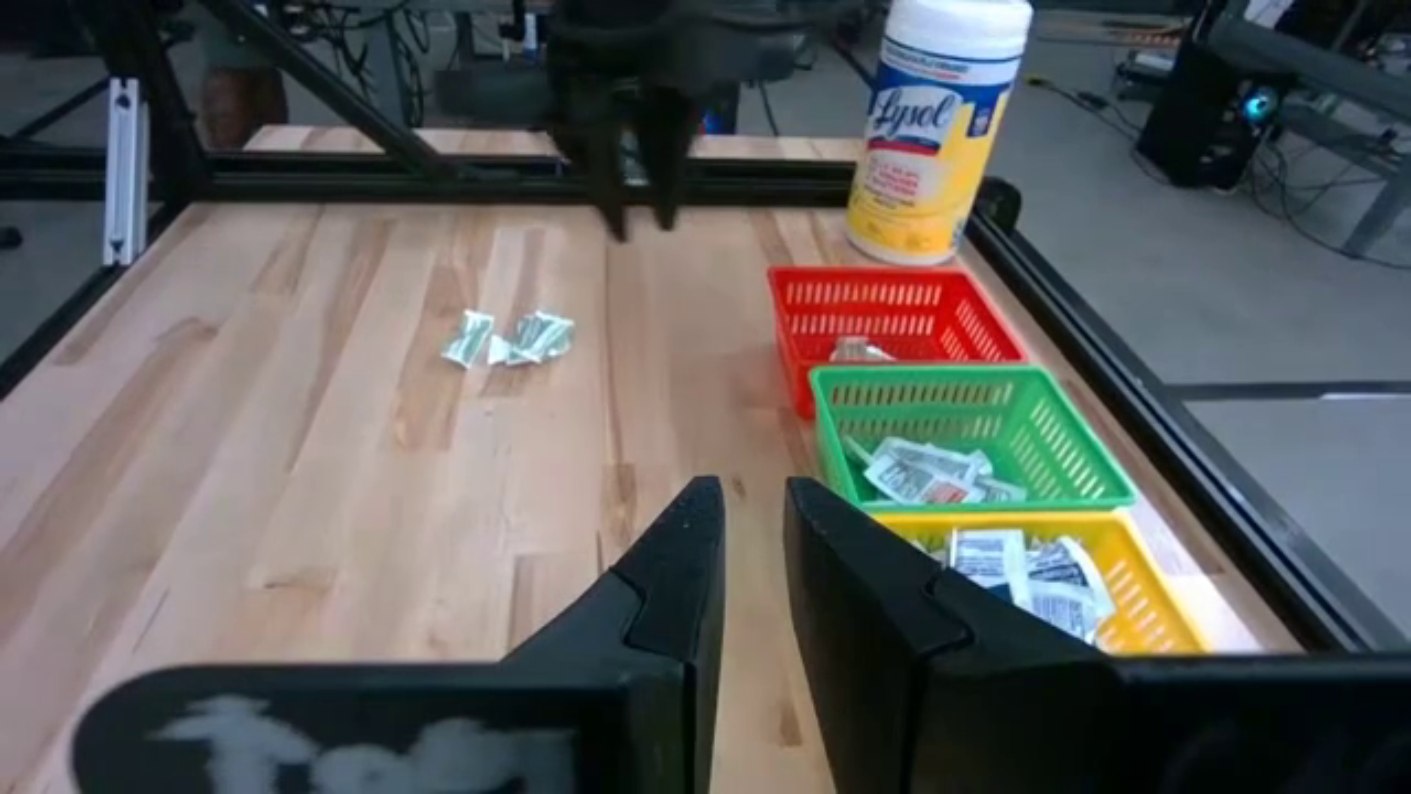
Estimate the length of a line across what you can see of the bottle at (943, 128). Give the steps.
True size ~ 10.1 cm
Edges: (869, 113), (992, 139)
Apparent size = sqrt((992 - 869)**2 + (139 - 113)**2) = 126 px
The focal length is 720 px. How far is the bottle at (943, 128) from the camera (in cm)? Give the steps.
Distance = focal length * true size / apparent size = 720 * 10.1 / 126 = 57.7 cm
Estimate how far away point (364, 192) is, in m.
0.66
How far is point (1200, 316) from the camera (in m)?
2.39
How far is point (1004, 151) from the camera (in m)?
3.42
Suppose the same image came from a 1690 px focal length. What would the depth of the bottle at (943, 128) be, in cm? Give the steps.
Distance = focal length * true size / apparent size = 1690 * 10.1 / 126 = 135.5 cm
